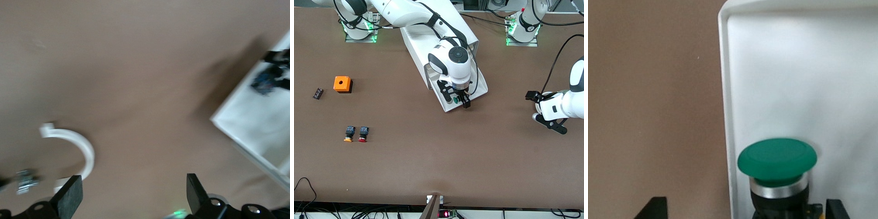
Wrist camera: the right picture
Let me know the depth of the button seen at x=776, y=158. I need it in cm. 14.3 cm
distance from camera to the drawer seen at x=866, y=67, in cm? 15.2 cm
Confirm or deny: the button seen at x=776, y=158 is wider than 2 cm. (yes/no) yes
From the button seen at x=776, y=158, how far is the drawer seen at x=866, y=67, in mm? 64 mm
